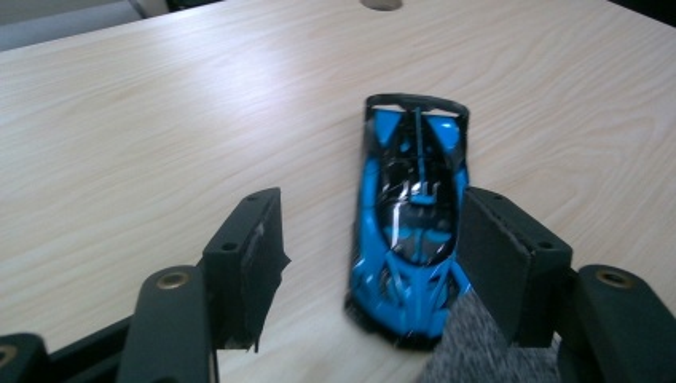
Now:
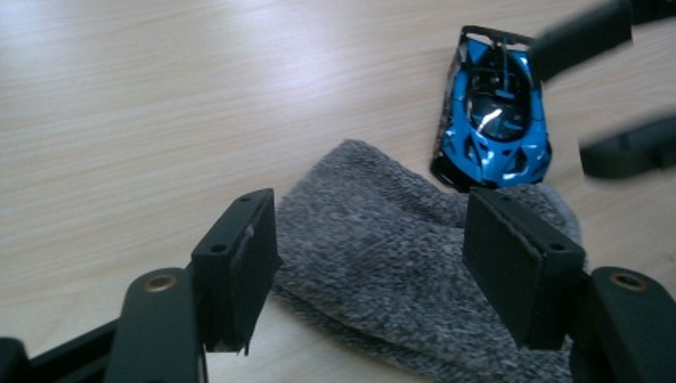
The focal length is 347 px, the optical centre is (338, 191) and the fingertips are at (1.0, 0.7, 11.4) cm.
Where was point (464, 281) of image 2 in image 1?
out of view
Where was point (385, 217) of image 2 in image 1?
out of view
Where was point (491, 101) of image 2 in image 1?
[407, 208]
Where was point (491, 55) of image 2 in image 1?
[404, 130]
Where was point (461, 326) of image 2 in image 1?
out of view
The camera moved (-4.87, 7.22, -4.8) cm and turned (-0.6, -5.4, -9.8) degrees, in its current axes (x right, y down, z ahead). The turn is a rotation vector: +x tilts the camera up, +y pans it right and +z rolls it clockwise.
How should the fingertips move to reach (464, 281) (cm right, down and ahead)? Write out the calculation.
Same point in image 1: out of view, so can't triangulate
Depth by eye ≈ 16.3 cm
Right of the camera = (x − centre x) × depth ÷ focal length = (464 − 338) × 16.3 ÷ 347 = 5.9 cm
Down from the camera = (y − centre y) × depth ÷ focal length = (281 − 191) × 16.3 ÷ 347 = 4.2 cm
Offset = (right, down, depth) − fingertips = (5.9, 4.2, 16.3) − (1.0, 0.7, 11.4) = (4.9, 3.5, 4.9) cm
Would the fingertips close on that exact spot? no
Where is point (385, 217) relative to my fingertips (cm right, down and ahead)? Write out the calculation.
Same point in image 1: out of view, so can't triangulate
Depth by eye ≈ 18.2 cm
Right of the camera = (x − centre x) × depth ÷ focal length = (385 − 338) × 18.2 ÷ 347 = 2.5 cm
Down from the camera = (y − centre y) × depth ÷ focal length = (217 − 191) × 18.2 ÷ 347 = 1.4 cm
Offset = (right, down, depth) − fingertips = (2.5, 1.4, 18.2) − (1.0, 0.7, 11.4) = (1.5, 0.7, 6.8) cm
Would the fingertips close on that exact spot? no
